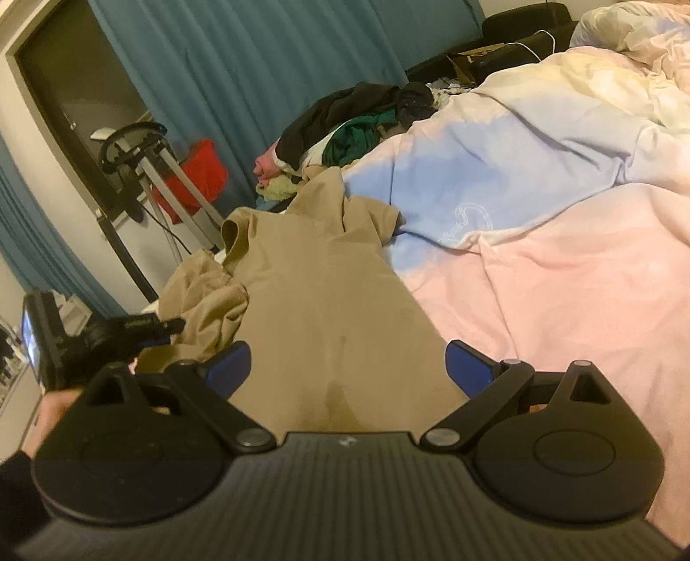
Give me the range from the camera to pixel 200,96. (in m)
1.212 meters.
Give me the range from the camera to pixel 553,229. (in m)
0.210 meters.
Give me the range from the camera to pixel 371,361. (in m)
0.216 meters.
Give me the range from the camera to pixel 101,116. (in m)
1.292 meters.
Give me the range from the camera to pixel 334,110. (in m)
1.013 meters.
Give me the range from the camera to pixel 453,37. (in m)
1.328 meters.
